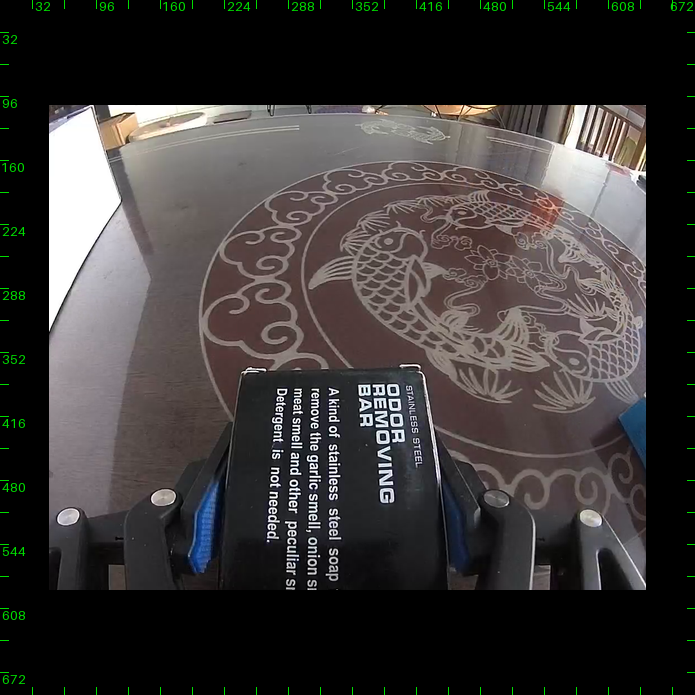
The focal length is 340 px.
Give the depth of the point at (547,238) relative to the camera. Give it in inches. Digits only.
8.8
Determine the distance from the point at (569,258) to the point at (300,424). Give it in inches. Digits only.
9.0
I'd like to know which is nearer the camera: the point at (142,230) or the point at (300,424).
point at (300,424)
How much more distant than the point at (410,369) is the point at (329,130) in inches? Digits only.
9.3
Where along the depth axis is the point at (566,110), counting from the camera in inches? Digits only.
58.1
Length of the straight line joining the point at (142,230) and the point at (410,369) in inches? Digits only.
8.7
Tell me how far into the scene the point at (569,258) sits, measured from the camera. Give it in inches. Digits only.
8.3
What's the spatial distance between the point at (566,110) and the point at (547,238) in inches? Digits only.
90.4
